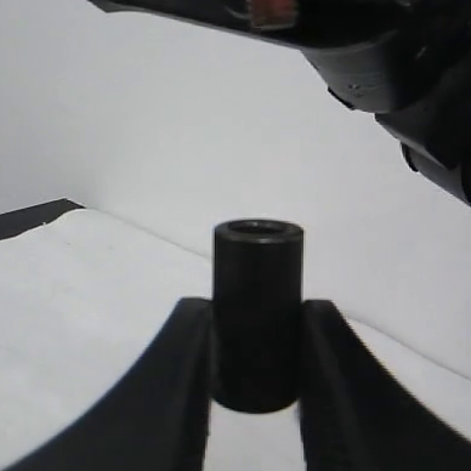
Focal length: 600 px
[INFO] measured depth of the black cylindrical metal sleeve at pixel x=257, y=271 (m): 0.11
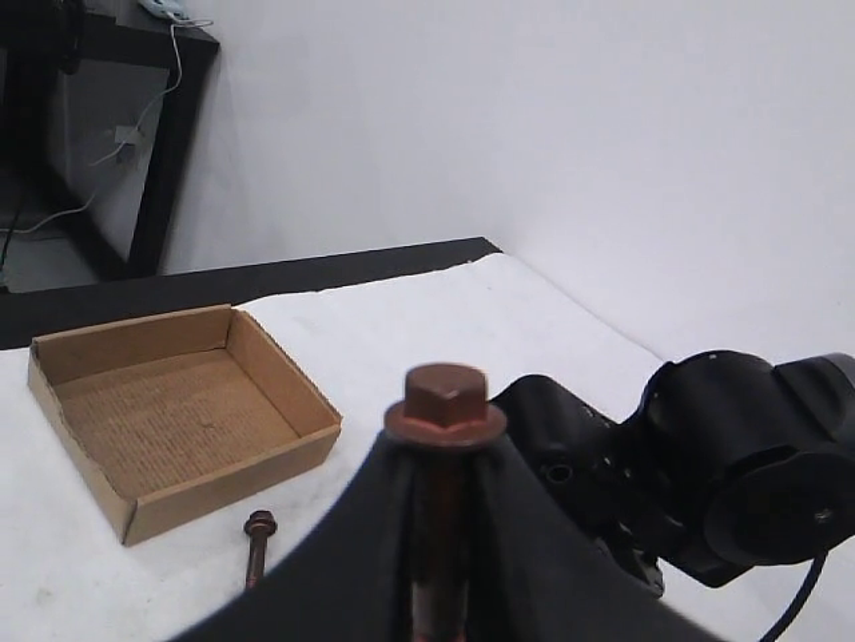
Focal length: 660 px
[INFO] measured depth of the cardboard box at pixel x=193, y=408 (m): 0.49
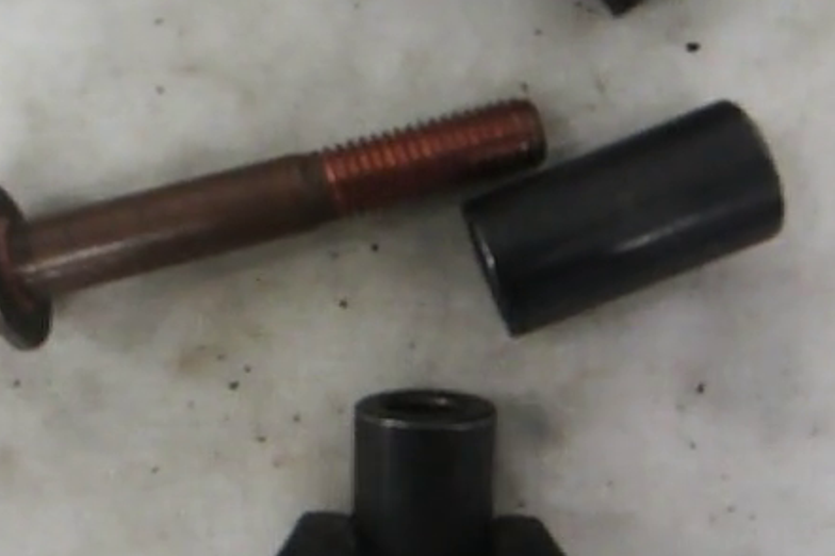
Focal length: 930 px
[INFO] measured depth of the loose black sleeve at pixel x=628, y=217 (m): 0.10
